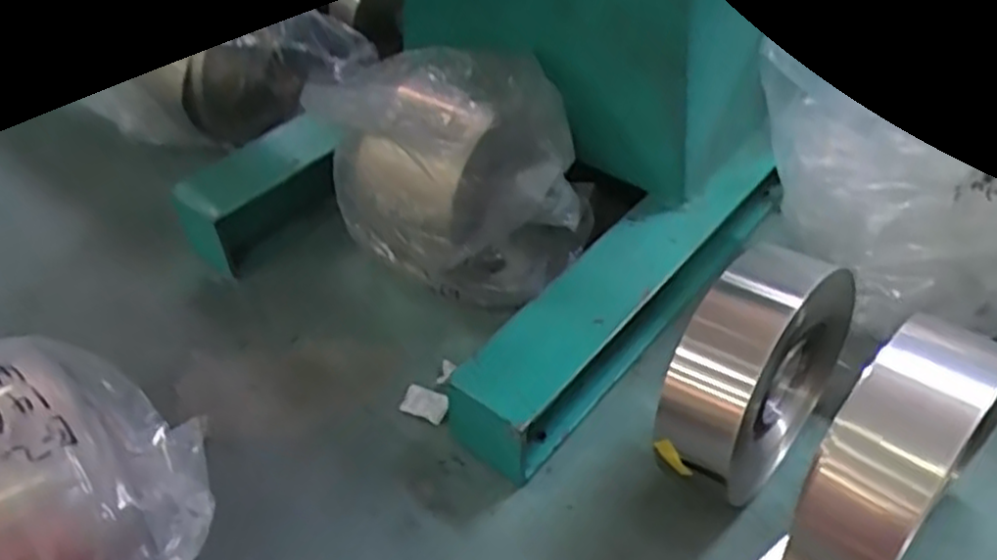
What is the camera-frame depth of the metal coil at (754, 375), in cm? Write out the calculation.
Edges: (848, 269), (730, 503)
True size across the view ≈ 25.7 cm
Size in pixels = √((848 − 730)² + (503 − 269)²) = 262 px
Focal length ≈ 750 px
Depth = focal length × true size ÷ size in pixels = 750 × 25.7 ÷ 262 = 73.6 cm
